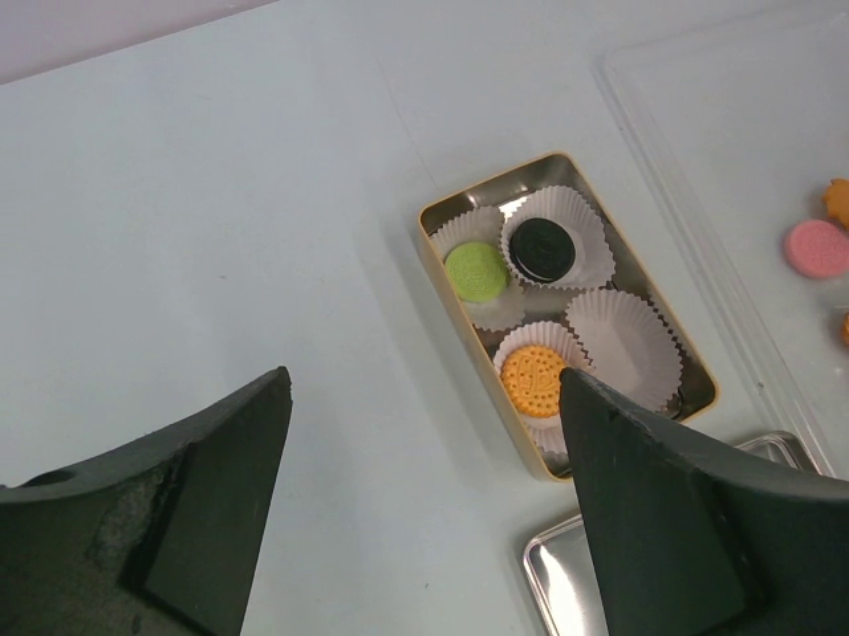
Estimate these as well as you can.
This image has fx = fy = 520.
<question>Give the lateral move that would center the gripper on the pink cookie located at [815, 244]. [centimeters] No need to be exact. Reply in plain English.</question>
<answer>Something like 28 centimeters to the right.</answer>
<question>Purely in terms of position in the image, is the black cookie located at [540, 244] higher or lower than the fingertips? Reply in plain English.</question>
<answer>The black cookie located at [540, 244] is higher in the image.</answer>
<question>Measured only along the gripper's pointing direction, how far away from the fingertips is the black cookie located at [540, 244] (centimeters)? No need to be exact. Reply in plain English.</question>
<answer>19 centimeters along the approach axis.</answer>
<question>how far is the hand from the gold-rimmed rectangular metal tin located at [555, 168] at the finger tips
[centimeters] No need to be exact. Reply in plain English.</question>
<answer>Estimated at 25 centimeters.</answer>
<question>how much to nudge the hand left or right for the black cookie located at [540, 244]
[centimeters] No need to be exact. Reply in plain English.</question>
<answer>Best guess: 8 centimeters to the right.</answer>
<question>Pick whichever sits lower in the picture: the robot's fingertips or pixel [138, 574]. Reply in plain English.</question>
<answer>In the picture, pixel [138, 574] appears lower than the robot's fingertips.</answer>
